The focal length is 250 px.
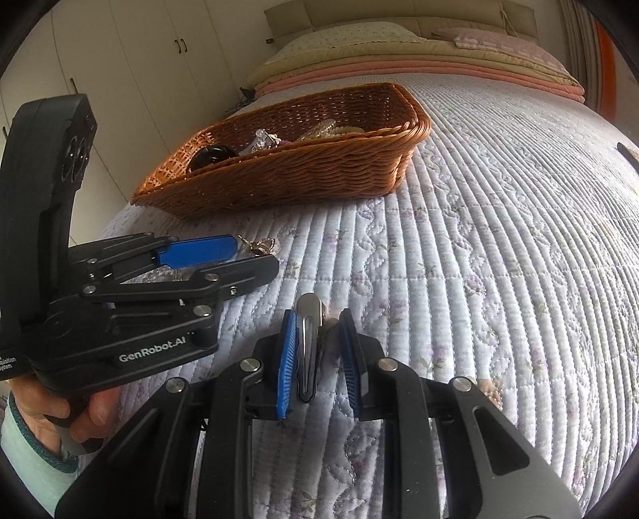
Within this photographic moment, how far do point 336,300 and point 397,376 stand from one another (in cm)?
6.9

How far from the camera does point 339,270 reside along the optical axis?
0.151m

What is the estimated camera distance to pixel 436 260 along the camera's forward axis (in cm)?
13.7

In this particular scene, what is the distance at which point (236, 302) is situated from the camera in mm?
153

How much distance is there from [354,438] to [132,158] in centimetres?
141.8

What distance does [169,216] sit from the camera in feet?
0.902

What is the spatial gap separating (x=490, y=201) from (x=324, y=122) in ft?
0.594

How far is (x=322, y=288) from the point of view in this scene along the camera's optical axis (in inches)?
5.71

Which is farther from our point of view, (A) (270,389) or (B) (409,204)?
(B) (409,204)

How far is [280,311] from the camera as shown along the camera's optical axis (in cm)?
14.1

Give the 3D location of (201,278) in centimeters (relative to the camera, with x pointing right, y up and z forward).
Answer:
(-5.3, -0.8, 10.2)

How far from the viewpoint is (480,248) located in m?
0.134

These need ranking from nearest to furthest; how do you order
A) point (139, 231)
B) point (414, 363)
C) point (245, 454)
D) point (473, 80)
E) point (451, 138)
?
point (245, 454)
point (414, 363)
point (451, 138)
point (139, 231)
point (473, 80)

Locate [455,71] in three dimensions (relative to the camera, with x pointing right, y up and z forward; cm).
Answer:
(58.5, 80.8, 69.3)

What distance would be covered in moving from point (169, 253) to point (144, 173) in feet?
4.228

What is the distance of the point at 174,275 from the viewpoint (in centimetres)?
18.3

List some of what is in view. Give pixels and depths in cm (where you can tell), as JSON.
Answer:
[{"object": "bed", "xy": [499, 223], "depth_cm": 14.2}, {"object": "padded headboard", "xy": [399, 12]}]

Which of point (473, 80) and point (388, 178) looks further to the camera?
point (473, 80)
